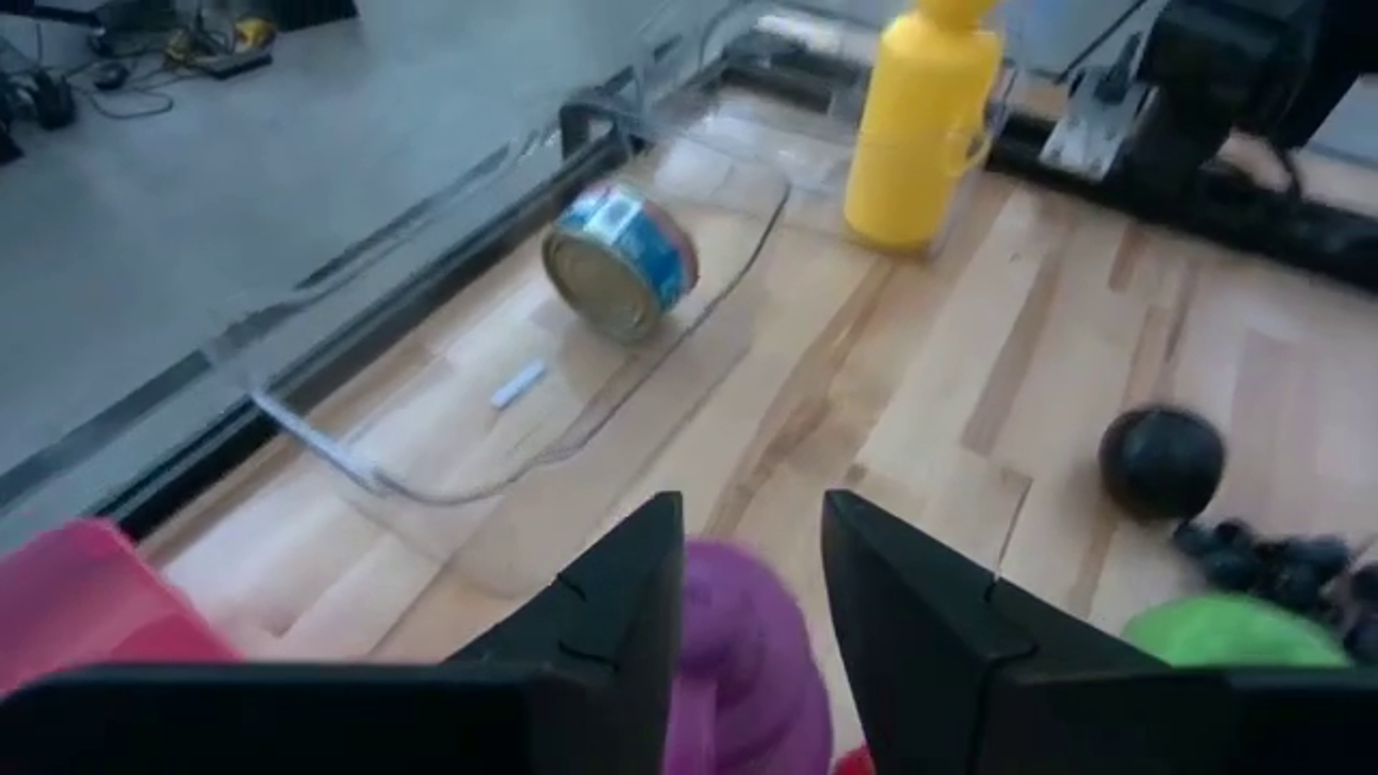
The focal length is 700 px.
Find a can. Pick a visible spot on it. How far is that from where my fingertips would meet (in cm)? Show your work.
Where the fingertips would meet: at (759, 515), depth ≈ 11.0 cm
Can: at (619, 255), depth ≈ 36.9 cm
Forward = object depth - fingertip depth = 36.9 - 11.0 = 25.9 cm
Right of the fingertips ≈ -5.0 cm
Down from the fingertips ≈ -9.2 cm
Straight-line distance = √(forward² + right² + down²) = √(25.9² + (-5.0)² + (-9.2)²) = 27.9 cm
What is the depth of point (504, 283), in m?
0.464
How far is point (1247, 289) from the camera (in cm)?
47.9
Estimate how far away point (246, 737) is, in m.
0.036
